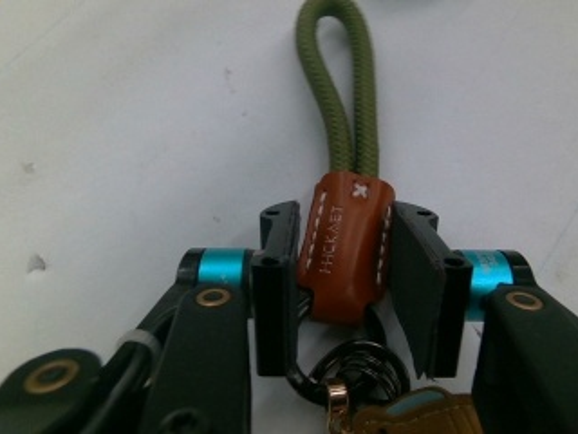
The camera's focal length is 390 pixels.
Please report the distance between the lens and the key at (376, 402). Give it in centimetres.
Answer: Roughly 9.1 centimetres.
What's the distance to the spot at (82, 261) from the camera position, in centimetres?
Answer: Roughly 11.8 centimetres.
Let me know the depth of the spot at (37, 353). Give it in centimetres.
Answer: Roughly 11.1 centimetres.
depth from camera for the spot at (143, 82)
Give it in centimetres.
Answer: Roughly 13.6 centimetres.
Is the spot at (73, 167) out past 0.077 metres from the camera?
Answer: Yes.
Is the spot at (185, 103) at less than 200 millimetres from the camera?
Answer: Yes.
